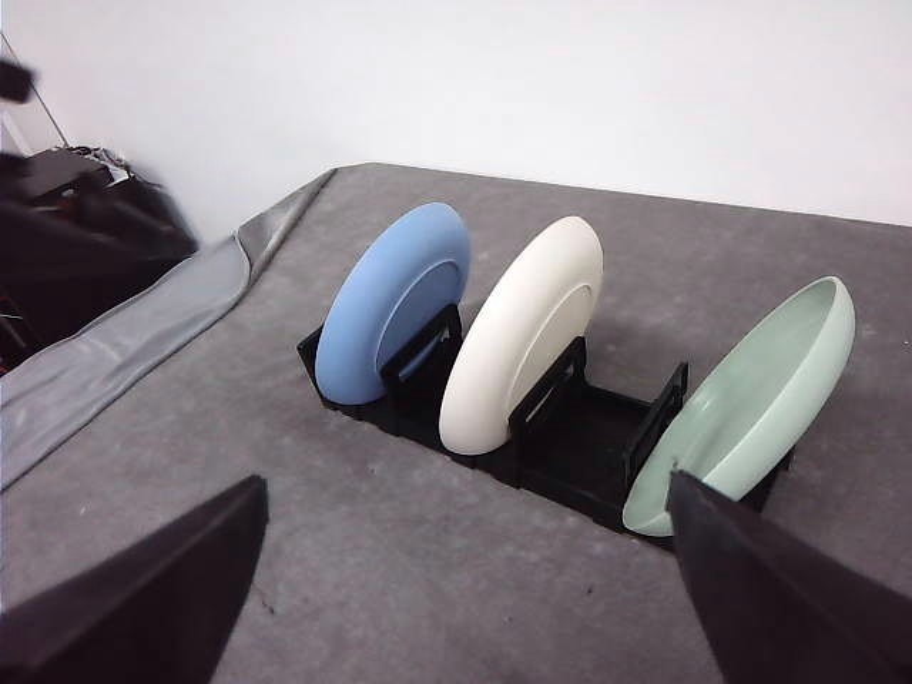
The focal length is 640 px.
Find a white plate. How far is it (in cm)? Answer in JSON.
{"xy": [526, 334], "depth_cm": 43.4}
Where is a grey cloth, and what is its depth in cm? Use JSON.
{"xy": [128, 355], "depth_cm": 78.9}
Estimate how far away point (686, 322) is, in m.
0.638
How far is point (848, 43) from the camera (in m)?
0.626
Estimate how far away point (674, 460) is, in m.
0.478
